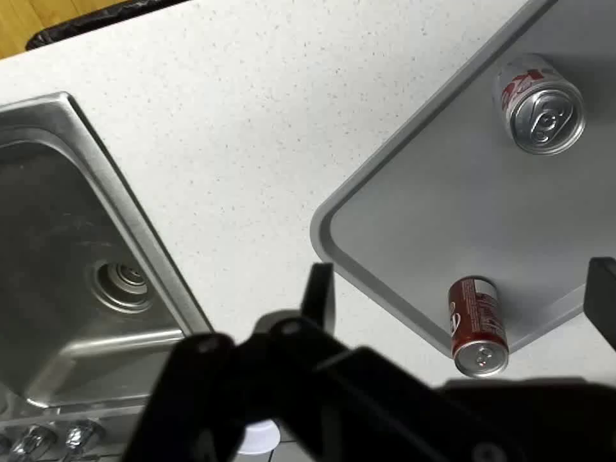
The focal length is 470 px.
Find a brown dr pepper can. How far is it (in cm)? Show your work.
Pixel: (478, 334)
Opposite edges: (451, 331), (501, 321)
Size in pixels = √((501 − 451)² + (331 − 321)²) = 51 px
Real size ≈ 5.6 cm
Distance = focal length × real size / size in pixels = 470 × 5.6 / 51 = 51.6 cm
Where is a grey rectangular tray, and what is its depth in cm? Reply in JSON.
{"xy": [458, 207], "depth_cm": 50.0}
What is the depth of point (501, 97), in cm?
37.9
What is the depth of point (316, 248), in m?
0.534
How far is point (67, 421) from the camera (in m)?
0.768
